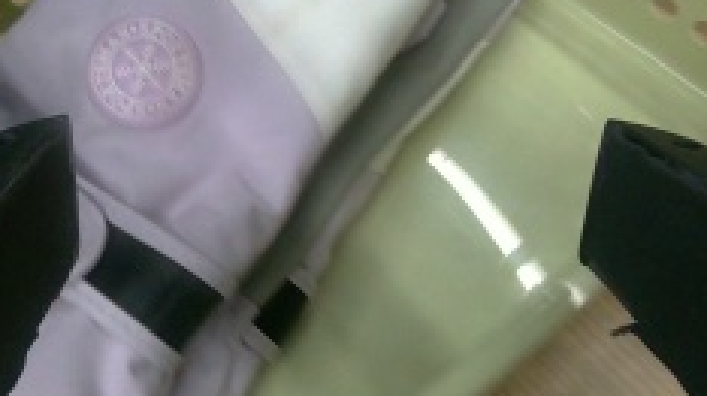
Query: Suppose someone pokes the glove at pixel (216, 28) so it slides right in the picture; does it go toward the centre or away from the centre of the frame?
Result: Toward the centre
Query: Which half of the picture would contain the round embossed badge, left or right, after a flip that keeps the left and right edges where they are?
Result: Left
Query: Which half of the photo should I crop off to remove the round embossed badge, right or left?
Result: Left
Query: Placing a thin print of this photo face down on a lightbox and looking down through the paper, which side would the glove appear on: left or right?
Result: Right
